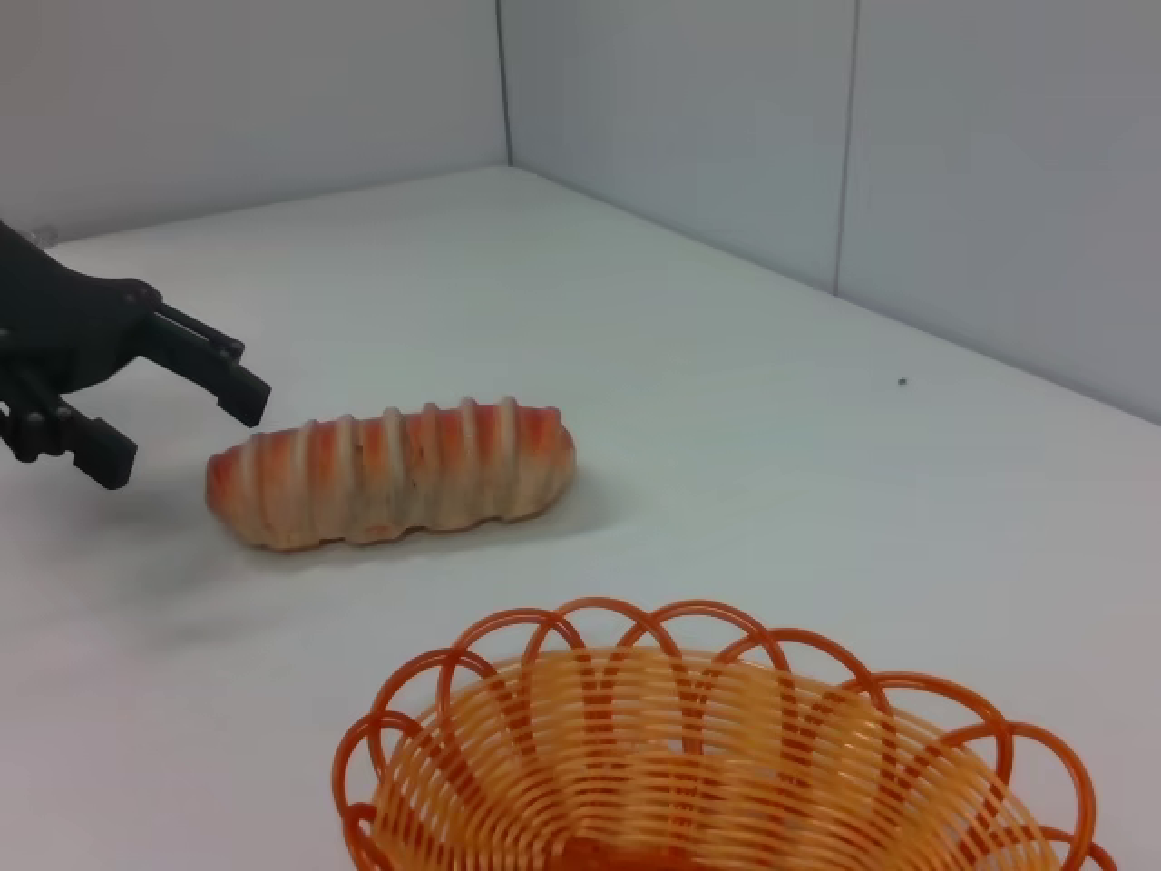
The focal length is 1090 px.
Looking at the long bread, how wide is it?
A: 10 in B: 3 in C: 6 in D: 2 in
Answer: D
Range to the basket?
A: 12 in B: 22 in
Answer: A
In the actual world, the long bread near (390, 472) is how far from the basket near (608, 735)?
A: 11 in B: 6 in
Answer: B
